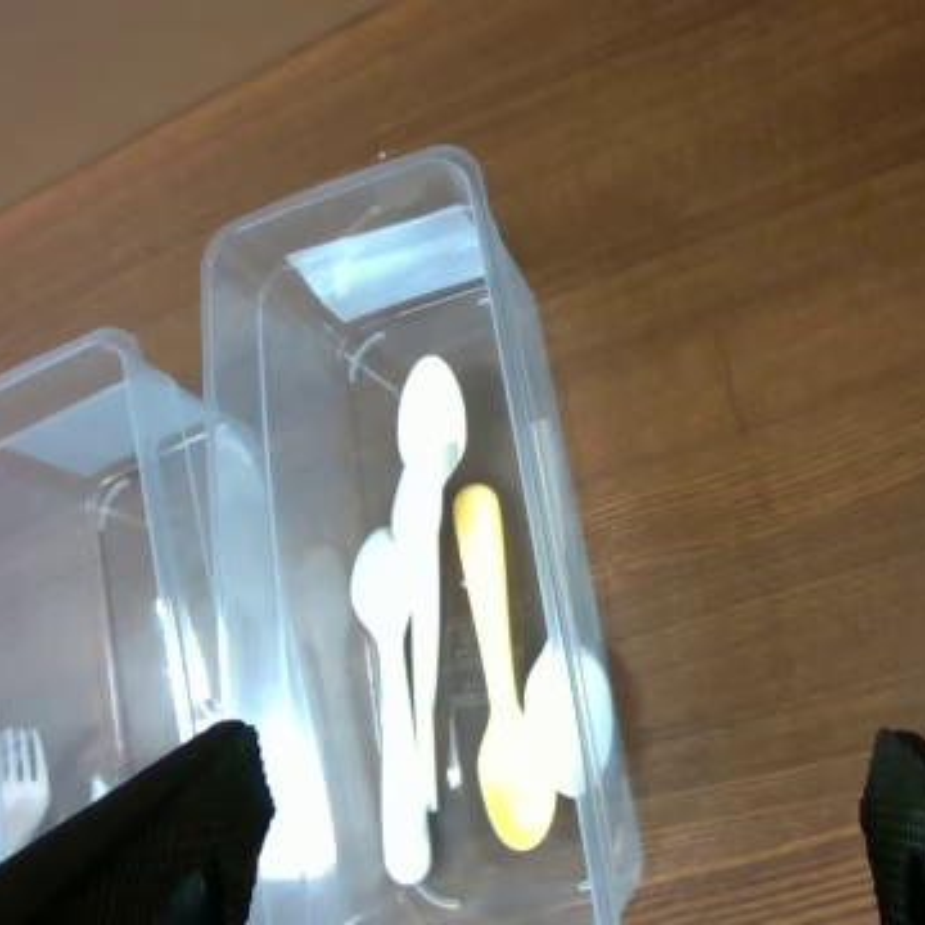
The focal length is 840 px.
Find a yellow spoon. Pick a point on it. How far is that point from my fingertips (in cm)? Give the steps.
Where the fingertips would meet: pixel (561, 765), depth ≈ 9.5 cm
Yellow spoon: pixel (522, 797), depth ≈ 34.7 cm
Forward = object depth − fingertip depth = 34.7 − 9.5 = 25.2 cm
Right of the fingertips ≈ -1.7 cm
Down from the fingertips ≈ 10.6 cm
Straight-line distance = √(forward² + right² + down²) = √(25.2² + (-1.7)² + 10.6²) = 27.4 cm
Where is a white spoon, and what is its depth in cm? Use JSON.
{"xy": [378, 589], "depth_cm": 39.8}
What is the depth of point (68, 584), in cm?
46.6
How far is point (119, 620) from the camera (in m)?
0.449
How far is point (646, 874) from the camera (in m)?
0.341
